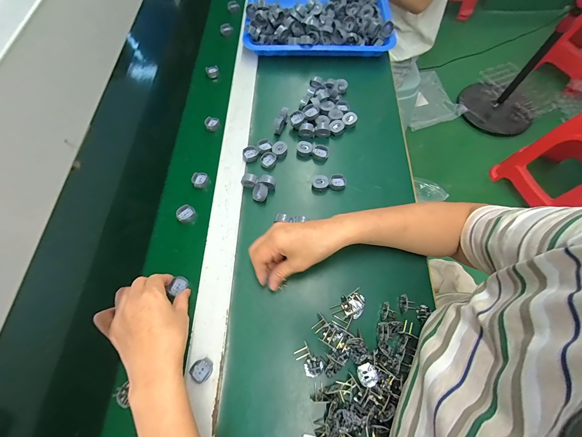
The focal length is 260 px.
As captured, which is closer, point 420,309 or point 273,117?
point 420,309

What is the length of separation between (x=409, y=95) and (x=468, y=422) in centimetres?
100.8

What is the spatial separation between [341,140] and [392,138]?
0.326 ft

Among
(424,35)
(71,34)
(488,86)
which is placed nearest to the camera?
(71,34)

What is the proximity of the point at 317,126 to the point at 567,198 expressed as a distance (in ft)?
3.887

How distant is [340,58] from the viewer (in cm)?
55.1

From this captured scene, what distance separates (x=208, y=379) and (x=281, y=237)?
0.683 feet

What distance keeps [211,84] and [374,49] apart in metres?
0.354

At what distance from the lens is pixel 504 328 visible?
24.6 cm

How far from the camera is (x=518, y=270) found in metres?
0.255

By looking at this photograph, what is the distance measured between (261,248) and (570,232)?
0.307 m

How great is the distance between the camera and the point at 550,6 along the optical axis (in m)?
1.683

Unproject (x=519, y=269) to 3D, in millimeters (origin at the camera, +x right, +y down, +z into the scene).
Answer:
(224, 50, 253)

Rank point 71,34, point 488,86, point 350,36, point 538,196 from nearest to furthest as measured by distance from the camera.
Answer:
point 71,34 < point 350,36 < point 538,196 < point 488,86

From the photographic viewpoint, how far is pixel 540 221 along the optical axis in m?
0.265

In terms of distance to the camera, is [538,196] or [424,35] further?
[538,196]

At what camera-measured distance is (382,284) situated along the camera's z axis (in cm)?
38.1

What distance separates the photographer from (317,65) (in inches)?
21.93

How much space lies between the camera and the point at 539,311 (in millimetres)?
217

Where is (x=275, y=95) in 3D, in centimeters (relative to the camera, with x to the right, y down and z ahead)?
(-3.2, -25.1, 52.8)

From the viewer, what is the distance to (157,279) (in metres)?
0.340

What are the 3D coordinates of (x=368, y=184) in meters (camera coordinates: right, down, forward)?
(0.137, -0.060, 0.454)
